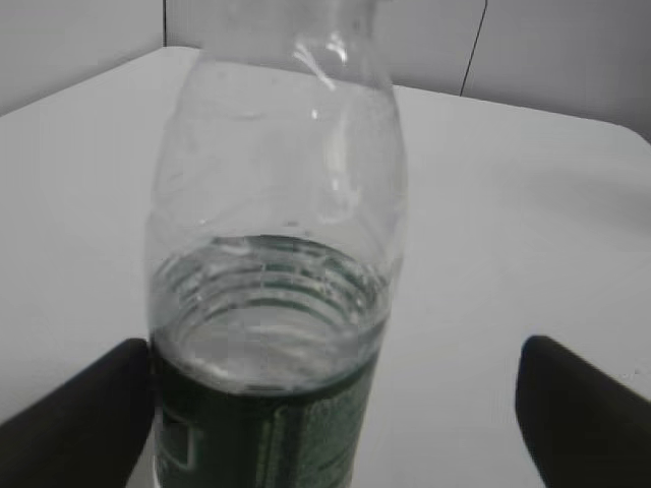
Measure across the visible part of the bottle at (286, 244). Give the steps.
Physical size: about 15.4 cm
Endpoints: (146, 244), (402, 244)
Size in pixels = 402 - 146 = 256 px
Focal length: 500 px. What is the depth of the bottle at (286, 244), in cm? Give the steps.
Distance from the camera = focal length * physical size / size in pixels = 500 * 15.4 / 256 = 30.1 cm
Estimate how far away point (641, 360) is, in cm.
25.4
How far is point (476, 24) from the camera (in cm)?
60.4
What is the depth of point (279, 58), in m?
0.64
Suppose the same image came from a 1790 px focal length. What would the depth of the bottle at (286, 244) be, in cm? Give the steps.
Distance from the camera = focal length * physical size / size in pixels = 1790 * 15.4 / 256 = 107.7 cm
